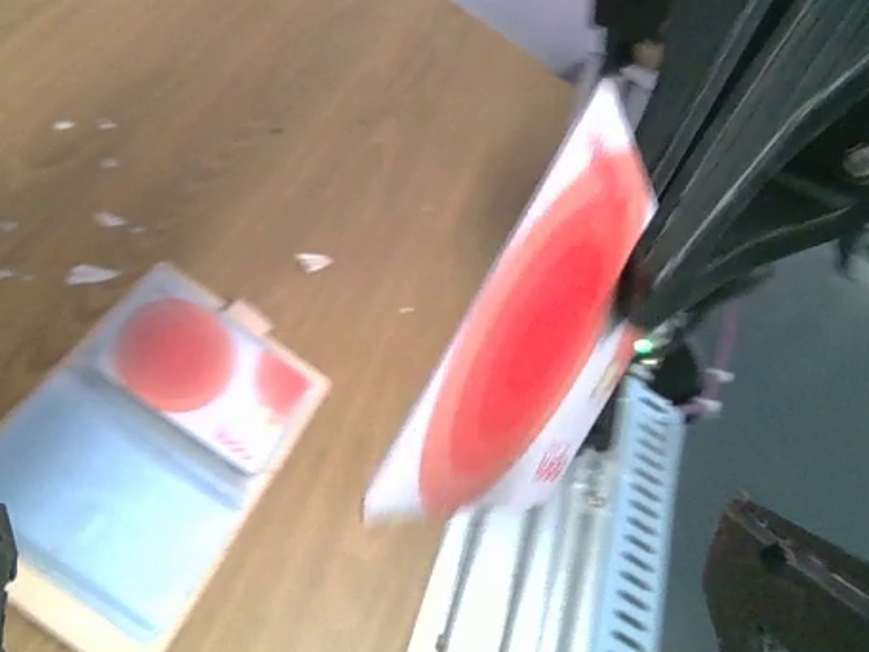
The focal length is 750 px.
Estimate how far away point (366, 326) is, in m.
0.407
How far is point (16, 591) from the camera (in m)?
0.269
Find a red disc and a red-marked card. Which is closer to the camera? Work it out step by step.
Red disc: at (172, 347), depth ≈ 34.1 cm
Red-marked card: at (536, 357), depth ≈ 10.0 cm
Compare the depths: 10.0 < 34.1
Closer: red-marked card
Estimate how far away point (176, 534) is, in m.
0.301
